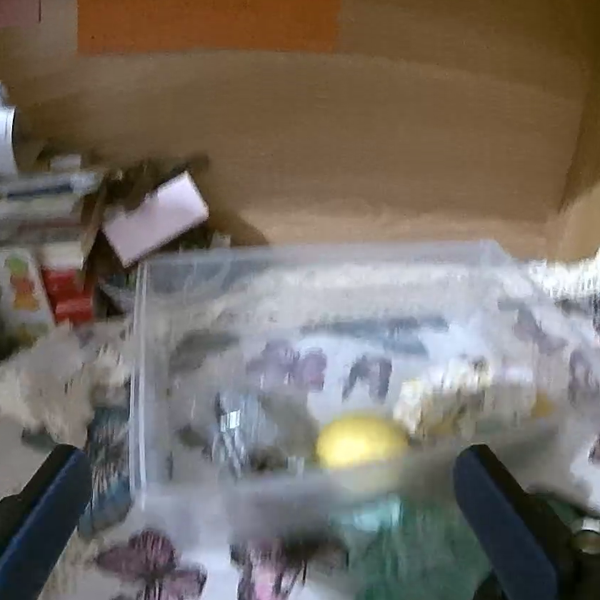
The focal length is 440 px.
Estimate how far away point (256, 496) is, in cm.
15.2
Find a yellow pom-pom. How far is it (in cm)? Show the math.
Position in the image: (353, 438)
Opposite edges: (316, 447), (402, 429)
Apparent size = √((402 - 316)² + (447 - 429)²) = 88 px
Actual size ≈ 4.1 cm
Distance = focal length × actual size / apparent size = 440 × 4.1 / 88 = 20.5 cm
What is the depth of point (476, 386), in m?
0.205
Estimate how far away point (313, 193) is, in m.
0.377
